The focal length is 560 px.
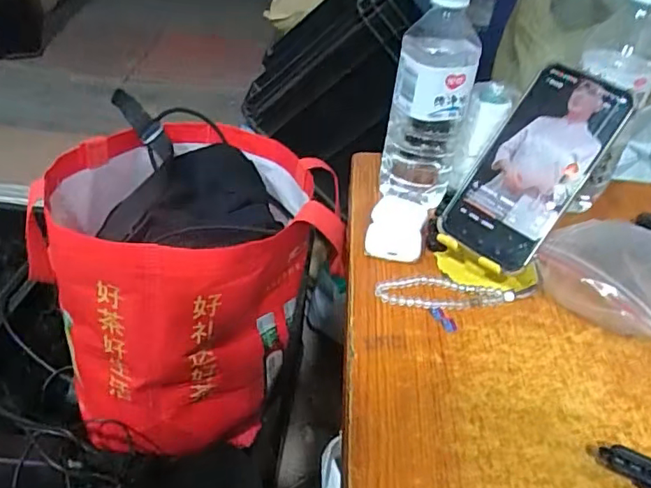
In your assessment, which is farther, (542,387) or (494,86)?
(494,86)

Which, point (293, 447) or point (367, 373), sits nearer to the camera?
point (367, 373)

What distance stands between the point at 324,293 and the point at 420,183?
527 millimetres

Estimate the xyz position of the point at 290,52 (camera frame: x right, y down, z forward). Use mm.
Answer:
(-69, -382, 1108)

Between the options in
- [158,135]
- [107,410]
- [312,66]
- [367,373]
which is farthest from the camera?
[312,66]

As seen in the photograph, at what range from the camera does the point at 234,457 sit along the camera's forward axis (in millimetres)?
685

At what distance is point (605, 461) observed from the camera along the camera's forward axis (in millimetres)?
339

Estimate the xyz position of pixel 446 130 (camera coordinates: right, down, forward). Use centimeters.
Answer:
(11.8, -11.1, 54.1)

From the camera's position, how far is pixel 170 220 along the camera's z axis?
1.988ft

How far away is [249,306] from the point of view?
0.606 metres

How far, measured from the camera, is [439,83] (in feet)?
1.602

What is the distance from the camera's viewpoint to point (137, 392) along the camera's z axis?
0.600 meters

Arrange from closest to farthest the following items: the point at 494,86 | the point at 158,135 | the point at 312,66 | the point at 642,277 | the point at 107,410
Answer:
the point at 642,277
the point at 494,86
the point at 107,410
the point at 158,135
the point at 312,66

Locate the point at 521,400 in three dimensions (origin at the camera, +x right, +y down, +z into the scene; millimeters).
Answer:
(134, 107, 382)

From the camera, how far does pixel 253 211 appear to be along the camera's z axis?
63.8 cm

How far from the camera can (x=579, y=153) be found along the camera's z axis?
0.440 meters

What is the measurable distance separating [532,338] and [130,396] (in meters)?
0.420

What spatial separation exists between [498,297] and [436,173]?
15.1cm

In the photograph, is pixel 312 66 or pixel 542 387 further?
pixel 312 66

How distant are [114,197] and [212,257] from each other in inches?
10.89

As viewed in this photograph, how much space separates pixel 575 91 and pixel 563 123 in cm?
2.9

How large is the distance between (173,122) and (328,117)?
0.320m

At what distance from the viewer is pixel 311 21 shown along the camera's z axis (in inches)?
44.45
